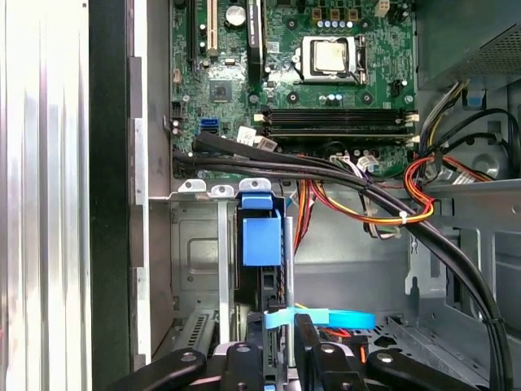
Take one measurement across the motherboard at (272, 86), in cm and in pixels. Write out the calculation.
Actual size ≈ 24.5 cm
Edges: (171, 86), (414, 86)
Size in the image = 414 - 171 = 243 px
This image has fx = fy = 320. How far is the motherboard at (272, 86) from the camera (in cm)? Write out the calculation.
Distance from the camera = focal length * actual size / size in the image = 320 * 24.5 / 243 = 32.3 cm
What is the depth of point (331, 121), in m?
0.313
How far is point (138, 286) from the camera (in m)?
0.163
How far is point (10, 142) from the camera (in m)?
0.323
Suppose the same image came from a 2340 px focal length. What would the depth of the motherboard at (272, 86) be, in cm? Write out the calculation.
Distance from the camera = focal length * actual size / size in the image = 2340 * 24.5 / 243 = 235.9 cm
